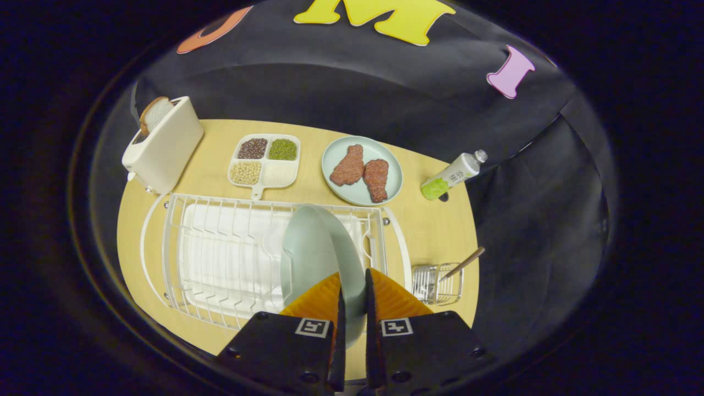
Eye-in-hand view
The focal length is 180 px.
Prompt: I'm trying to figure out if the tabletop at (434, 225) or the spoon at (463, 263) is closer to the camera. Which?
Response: the spoon

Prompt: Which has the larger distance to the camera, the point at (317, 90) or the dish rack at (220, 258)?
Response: the point at (317, 90)

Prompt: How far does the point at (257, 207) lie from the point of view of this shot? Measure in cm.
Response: 32.0 centimetres

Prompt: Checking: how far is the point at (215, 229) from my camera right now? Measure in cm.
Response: 26.9 centimetres

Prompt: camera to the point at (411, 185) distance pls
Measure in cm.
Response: 50.0 centimetres

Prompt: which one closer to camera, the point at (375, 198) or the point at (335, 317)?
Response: the point at (335, 317)

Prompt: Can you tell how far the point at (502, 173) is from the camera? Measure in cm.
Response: 67.5 centimetres

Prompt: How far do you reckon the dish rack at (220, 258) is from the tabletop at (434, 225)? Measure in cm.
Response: 53.0 centimetres

